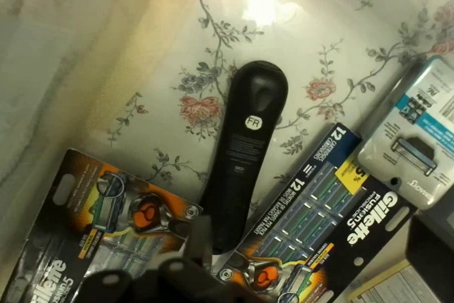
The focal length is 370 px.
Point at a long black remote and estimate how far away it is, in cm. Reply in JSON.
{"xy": [257, 94], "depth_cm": 31.1}
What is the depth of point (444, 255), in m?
0.133
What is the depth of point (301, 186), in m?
0.353
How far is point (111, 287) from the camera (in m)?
0.102
